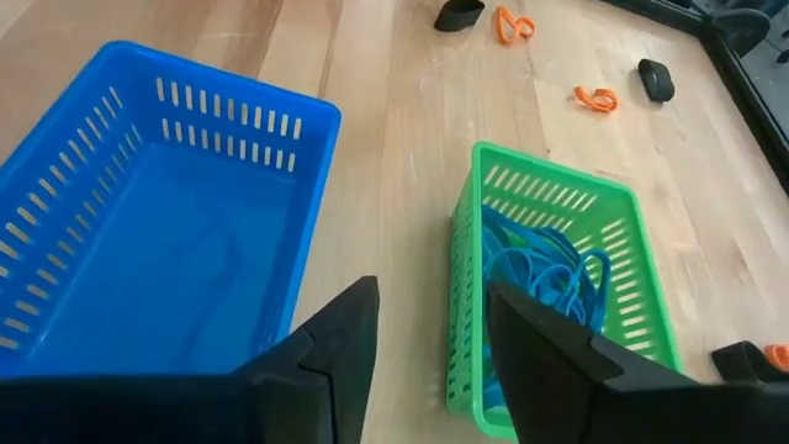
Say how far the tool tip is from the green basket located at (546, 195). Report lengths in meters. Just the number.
0.172
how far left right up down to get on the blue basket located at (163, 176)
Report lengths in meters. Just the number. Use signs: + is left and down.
[+0.138, -0.003]
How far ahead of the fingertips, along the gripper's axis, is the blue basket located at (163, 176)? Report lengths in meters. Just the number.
0.117
